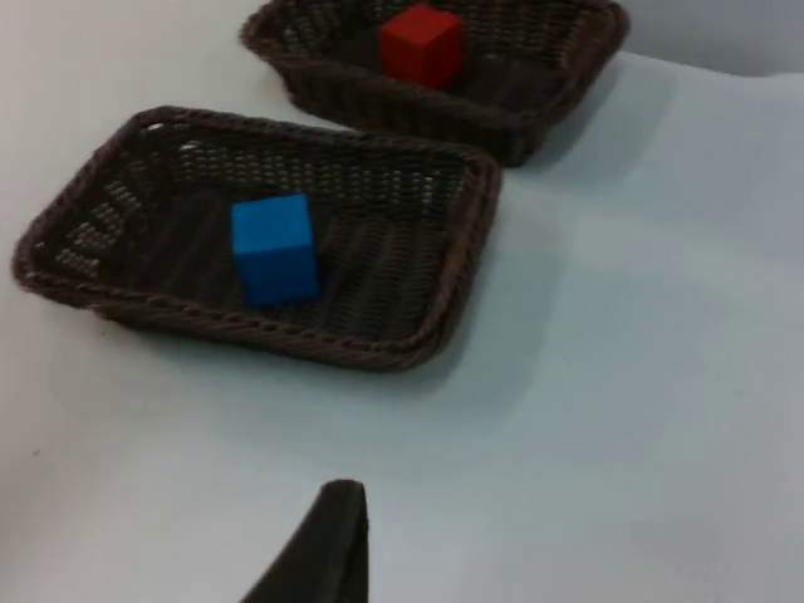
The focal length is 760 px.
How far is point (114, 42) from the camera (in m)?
0.787
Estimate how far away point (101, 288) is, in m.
0.464
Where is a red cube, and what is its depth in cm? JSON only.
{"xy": [422, 38], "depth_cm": 62.2}
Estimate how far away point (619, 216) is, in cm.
57.2
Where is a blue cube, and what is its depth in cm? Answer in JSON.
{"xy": [271, 229], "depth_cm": 48.9}
